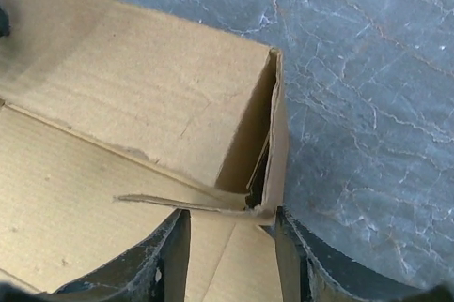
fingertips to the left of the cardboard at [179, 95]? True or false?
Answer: False.
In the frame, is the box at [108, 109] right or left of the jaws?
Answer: Left.
